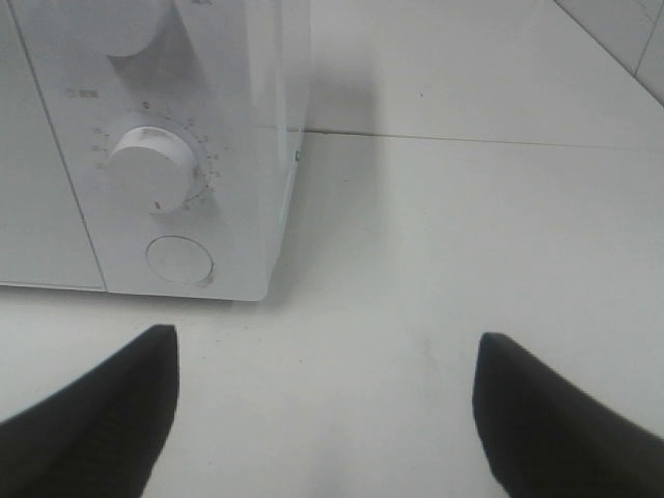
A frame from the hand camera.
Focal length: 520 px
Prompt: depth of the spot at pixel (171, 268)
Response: ~11 in.

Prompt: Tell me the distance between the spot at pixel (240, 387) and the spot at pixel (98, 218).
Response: ~5 in.

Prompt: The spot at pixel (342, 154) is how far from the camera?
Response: ~19 in.

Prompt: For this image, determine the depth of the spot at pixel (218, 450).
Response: ~10 in.

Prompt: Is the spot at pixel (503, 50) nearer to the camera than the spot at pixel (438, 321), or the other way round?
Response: The spot at pixel (438, 321).

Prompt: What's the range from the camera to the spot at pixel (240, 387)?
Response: ~11 in.

